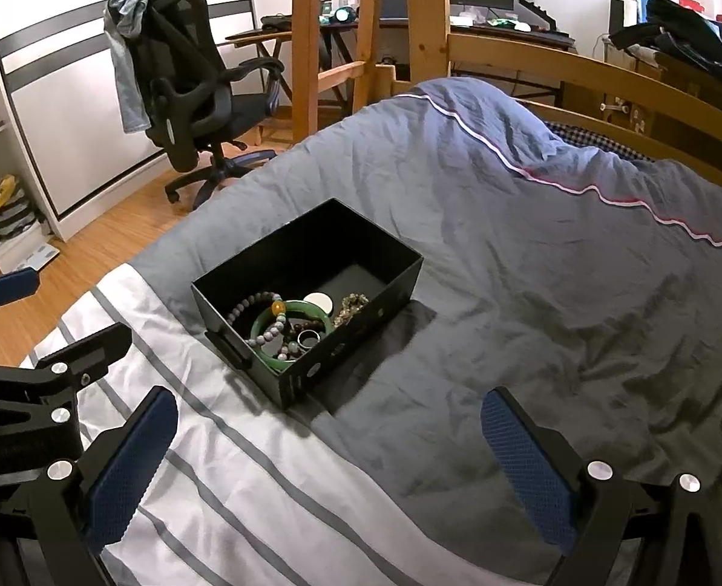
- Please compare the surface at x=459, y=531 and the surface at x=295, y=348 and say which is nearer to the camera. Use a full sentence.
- Between the surface at x=459, y=531 and the surface at x=295, y=348, the one that comes first in depth is the surface at x=459, y=531.
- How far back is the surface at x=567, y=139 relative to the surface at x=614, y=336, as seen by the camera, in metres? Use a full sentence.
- The camera's distance to the surface at x=567, y=139 is greater than its distance to the surface at x=614, y=336 by 0.361 m.
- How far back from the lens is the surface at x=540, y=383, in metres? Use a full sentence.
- The camera is separated from the surface at x=540, y=383 by 0.299 m.
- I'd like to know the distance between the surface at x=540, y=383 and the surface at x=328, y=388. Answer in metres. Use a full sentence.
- The straight-line distance between the surface at x=540, y=383 and the surface at x=328, y=388 is 0.188 m.
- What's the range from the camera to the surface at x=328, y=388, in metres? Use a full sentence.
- From where the picture was taken, the surface at x=328, y=388 is about 0.310 m away.
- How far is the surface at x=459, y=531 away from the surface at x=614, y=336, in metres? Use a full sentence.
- A straight line from the surface at x=459, y=531 to the surface at x=614, y=336 would be 0.243 m long.
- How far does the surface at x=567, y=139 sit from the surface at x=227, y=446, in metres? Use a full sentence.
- The surface at x=227, y=446 and the surface at x=567, y=139 are 0.825 m apart.
